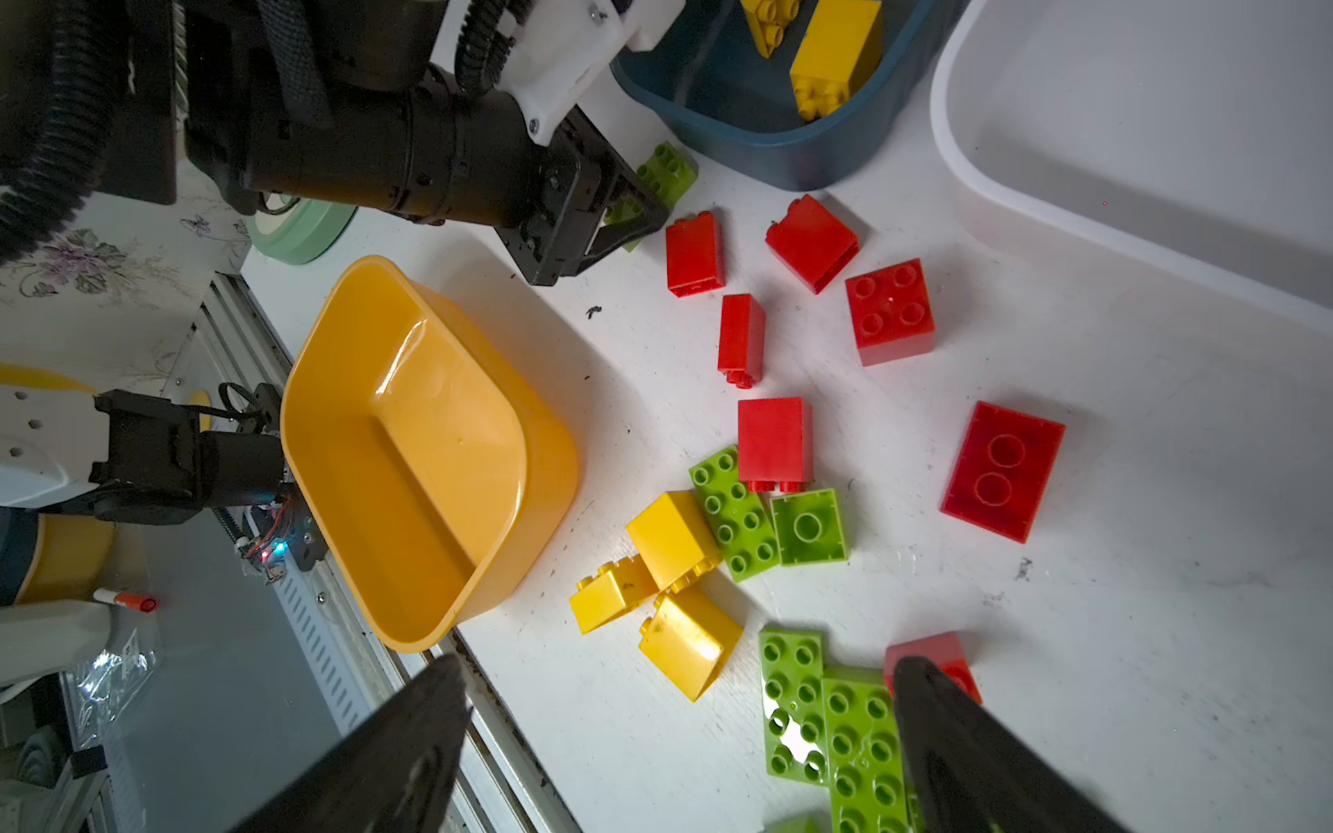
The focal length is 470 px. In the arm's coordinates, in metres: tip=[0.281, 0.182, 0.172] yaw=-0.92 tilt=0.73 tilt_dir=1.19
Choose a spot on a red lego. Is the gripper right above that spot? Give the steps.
Red lego: at (1011, 443)
Spot straight below the gripper: (798, 570)
Offset right in the picture ≈ 0.090 m
Offset up in the picture ≈ 0.056 m
Picture right, in the arm's axes = (cos(yaw), sin(yaw)) = (cos(-0.92), sin(-0.92)) = (0.606, -0.796)
Picture up, in the arm's axes = (-sin(yaw), cos(yaw)) = (0.796, 0.606)
Move = offset right × picture right + offset up × picture up = 0.090 × (0.606, -0.796) + 0.056 × (0.796, 0.606) = (0.099, -0.038) m
Target = tip + move = (0.281, 0.182) + (0.099, -0.038) = (0.380, 0.144) m
Distance to move = √(0.099² + (-0.038)²) = 0.106 m
Lined up (within 0.02 m)? 0.106 ≥ 0.02, so no
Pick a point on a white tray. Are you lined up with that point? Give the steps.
White tray: at (1132, 125)
Spot straight below the gripper: (798, 570)
Offset right in the picture ≈ 0.148 m
Offset up in the picture ≈ 0.186 m
Picture right, in the arm's axes = (cos(yaw), sin(yaw)) = (cos(-0.92), sin(-0.92)) = (0.606, -0.796)
Picture up, in the arm's axes = (-sin(yaw), cos(yaw)) = (0.796, 0.606)
Move = offset right × picture right + offset up × picture up = 0.148 × (0.606, -0.796) + 0.186 × (0.796, 0.606) = (0.238, -0.005) m
Target = tip + move = (0.281, 0.182) + (0.238, -0.005) = (0.519, 0.177) m
Distance to move = √(0.238² + (-0.005)²) = 0.238 m
Lined up (within 0.02 m)? 0.238 ≥ 0.02, so no
